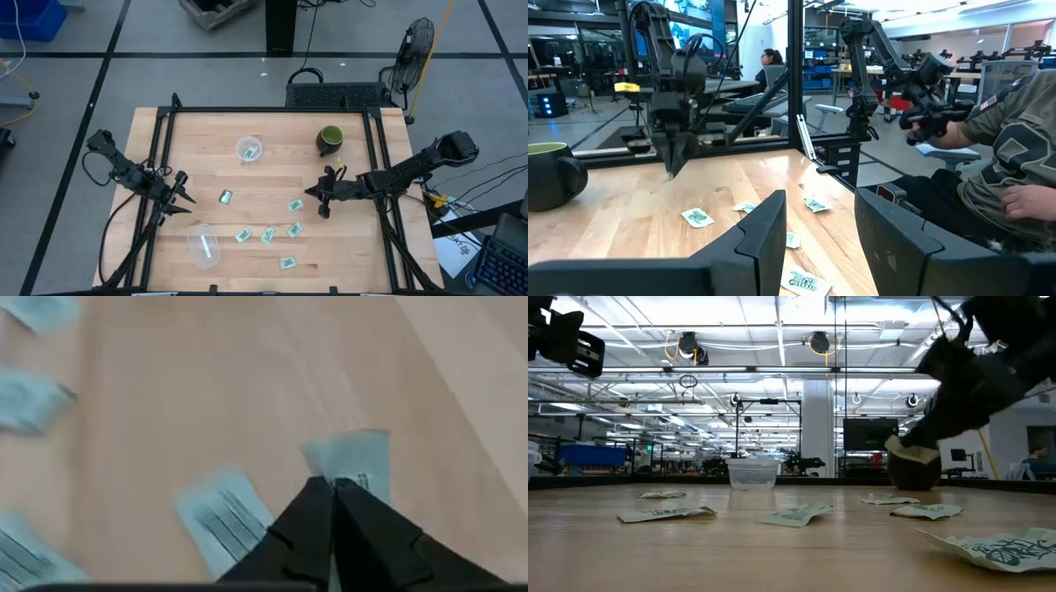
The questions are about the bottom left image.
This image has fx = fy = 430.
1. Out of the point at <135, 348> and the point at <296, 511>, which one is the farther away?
the point at <135, 348>
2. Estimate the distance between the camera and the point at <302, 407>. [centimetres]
21.8 centimeters
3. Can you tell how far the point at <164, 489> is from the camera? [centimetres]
20.1 centimeters
